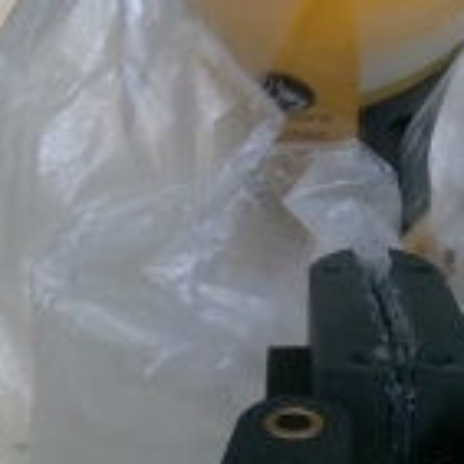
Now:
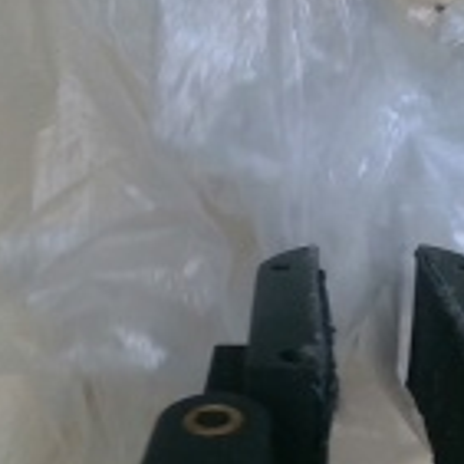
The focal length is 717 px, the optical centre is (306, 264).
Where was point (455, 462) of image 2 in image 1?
on the gripper
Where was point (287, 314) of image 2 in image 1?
on the gripper
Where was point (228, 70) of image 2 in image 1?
out of view
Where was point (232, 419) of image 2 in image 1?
on the gripper
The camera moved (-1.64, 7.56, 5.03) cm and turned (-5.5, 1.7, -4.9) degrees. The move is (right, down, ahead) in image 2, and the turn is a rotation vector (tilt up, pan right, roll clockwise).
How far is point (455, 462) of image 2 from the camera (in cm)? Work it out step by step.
Same point in image 1: it moves with the camera, so can't triangulate
Depth ≈ 8.1 cm
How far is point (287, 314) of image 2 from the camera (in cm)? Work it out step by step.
Same point in image 1: it moves with the camera, so can't triangulate
Depth ≈ 8.6 cm
